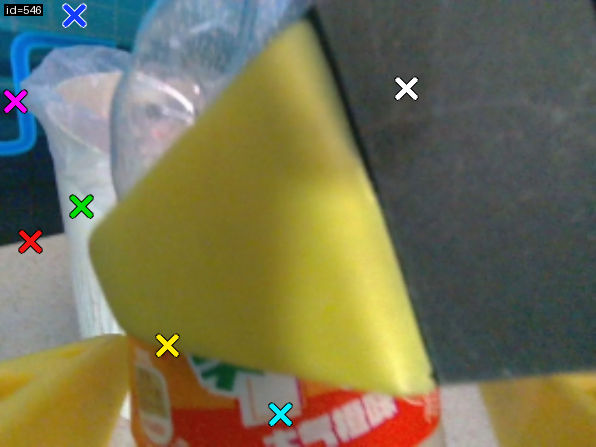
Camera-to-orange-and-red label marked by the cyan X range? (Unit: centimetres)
5.5 cm

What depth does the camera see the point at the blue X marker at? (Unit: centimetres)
44.3 cm

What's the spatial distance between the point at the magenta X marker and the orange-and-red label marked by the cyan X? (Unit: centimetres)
55.2 cm

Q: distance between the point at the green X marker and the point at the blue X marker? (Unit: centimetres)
35.0 cm

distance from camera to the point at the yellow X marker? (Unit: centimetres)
4.7 cm

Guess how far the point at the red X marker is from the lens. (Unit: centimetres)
54.0 cm

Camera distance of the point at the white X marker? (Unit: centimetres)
3.5 cm

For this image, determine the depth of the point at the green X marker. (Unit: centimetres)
23.4 cm

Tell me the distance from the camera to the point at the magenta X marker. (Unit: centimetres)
44.4 cm

